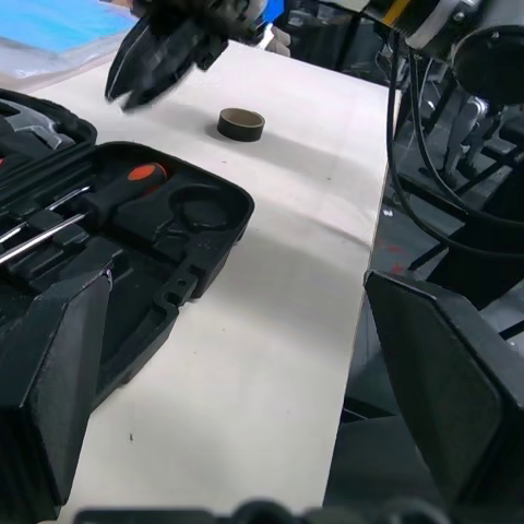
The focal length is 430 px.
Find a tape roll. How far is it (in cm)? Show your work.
Position in the image: (239, 124)
Opposite edges: (218, 119), (263, 130)
Apparent size = sqrt((263 - 218)^2 + (130 - 119)^2) = 46 px
Physical size ≈ 4.8 cm
Distance from the camera = focal length * physical size / apparent size = 430 * 4.8 / 46 = 44.9 cm
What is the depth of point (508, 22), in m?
0.241
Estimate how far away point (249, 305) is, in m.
0.276
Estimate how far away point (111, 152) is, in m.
0.346
